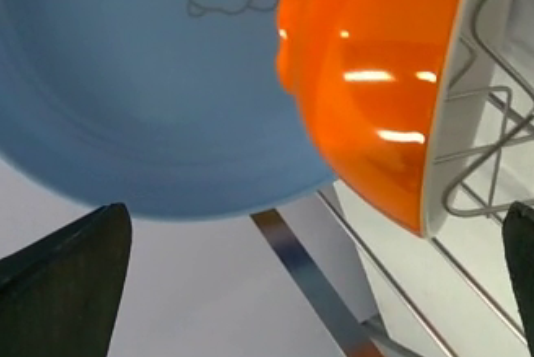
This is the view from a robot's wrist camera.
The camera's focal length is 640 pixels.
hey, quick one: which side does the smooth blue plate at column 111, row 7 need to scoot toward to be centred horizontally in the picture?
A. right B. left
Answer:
A. right
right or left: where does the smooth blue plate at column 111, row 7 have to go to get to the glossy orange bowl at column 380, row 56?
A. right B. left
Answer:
A. right
